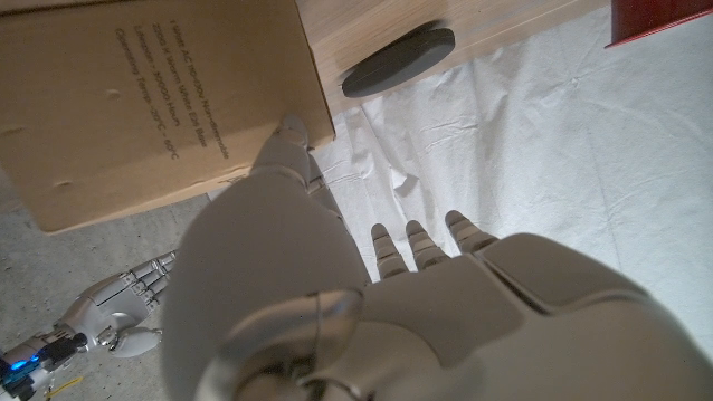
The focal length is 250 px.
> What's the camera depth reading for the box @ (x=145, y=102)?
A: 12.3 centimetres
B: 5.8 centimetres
A
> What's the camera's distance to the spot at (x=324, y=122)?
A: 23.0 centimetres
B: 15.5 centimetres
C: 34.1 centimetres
B
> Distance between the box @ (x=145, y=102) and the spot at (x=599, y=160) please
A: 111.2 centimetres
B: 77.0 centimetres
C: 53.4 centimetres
B
